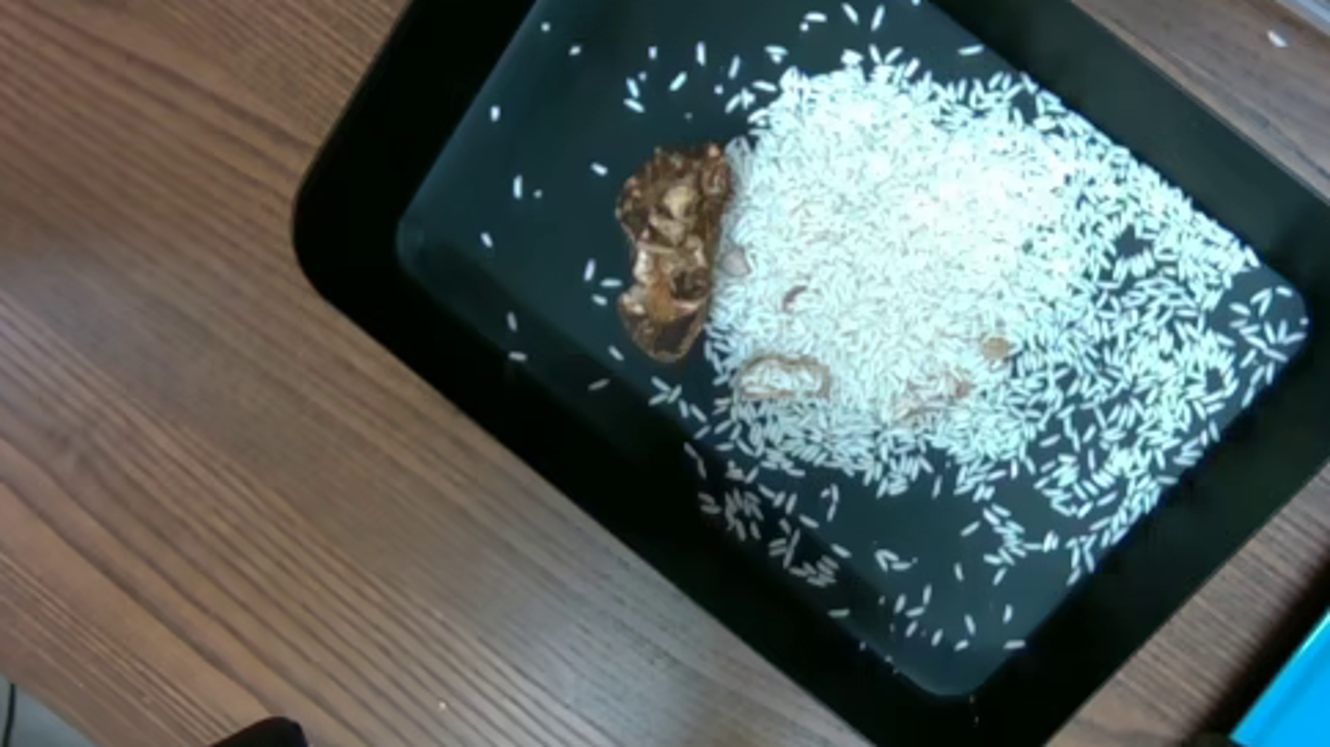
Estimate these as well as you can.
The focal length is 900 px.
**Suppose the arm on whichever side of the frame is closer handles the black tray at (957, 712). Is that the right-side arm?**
Yes.

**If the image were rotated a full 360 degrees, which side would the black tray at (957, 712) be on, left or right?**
Right.

